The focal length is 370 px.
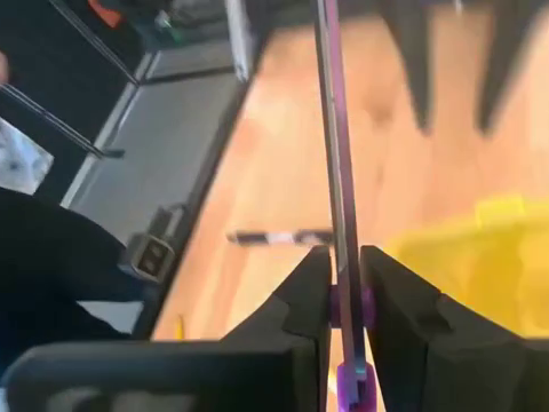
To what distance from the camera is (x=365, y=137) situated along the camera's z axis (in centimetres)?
43.2

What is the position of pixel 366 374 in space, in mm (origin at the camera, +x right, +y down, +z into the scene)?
(22, 40, 85)

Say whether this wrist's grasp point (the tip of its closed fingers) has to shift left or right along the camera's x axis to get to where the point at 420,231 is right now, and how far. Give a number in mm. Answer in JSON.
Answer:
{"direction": "right", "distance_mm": 122}

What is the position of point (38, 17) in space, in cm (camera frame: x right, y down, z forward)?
(-112.7, -90.4, 186.3)

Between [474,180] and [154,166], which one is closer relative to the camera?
[474,180]

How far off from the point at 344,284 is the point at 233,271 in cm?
34.7

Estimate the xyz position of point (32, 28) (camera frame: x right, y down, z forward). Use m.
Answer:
(-1.142, -0.846, 1.847)

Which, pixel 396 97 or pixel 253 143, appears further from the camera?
pixel 253 143

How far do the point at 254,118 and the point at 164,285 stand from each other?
0.849 feet

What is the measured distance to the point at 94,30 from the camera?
2.12 metres

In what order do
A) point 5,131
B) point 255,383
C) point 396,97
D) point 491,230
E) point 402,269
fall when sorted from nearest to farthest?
point 255,383
point 402,269
point 491,230
point 396,97
point 5,131

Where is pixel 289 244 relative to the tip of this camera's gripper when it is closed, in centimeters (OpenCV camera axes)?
(-0.3, 2.4, 29.9)

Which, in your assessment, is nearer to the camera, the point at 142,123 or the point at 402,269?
the point at 402,269

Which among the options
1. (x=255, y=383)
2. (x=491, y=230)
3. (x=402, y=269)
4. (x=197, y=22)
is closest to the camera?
(x=255, y=383)

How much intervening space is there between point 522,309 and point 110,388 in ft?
1.08

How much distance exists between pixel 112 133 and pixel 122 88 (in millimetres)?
291

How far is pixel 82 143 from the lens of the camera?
6.813 ft

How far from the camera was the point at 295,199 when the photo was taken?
1.423ft

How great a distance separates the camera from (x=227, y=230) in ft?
1.50

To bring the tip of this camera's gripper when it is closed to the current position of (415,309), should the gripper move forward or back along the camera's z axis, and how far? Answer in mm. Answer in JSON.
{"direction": "back", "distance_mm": 42}

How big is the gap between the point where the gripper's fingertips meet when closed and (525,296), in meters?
0.26

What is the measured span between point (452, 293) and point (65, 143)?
2.13 m

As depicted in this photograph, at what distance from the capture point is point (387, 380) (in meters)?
0.08

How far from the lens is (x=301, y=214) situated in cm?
42.0

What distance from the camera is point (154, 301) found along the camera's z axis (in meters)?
0.45

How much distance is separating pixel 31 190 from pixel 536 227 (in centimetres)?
207.8

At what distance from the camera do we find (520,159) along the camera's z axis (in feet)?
1.10
